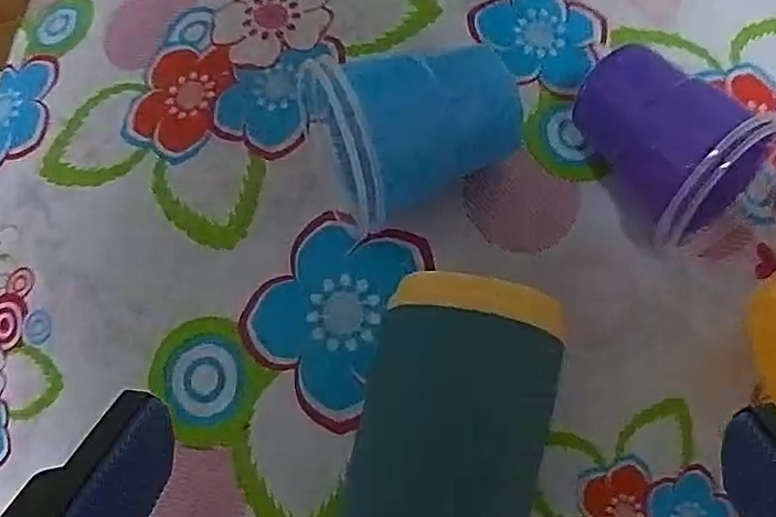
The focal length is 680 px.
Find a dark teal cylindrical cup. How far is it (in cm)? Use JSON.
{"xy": [452, 435], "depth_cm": 21.0}
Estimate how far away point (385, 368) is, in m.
0.23
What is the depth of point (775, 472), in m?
0.09
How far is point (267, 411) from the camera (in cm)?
26.5
